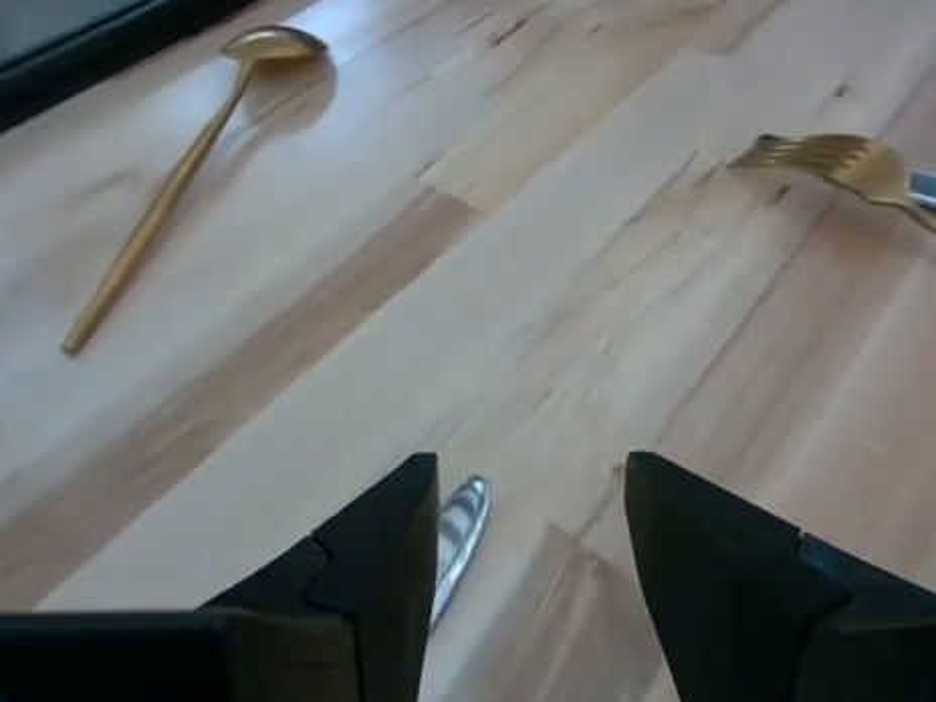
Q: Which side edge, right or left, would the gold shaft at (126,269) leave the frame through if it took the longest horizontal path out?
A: Right.
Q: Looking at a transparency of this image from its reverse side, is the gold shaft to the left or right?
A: Right.
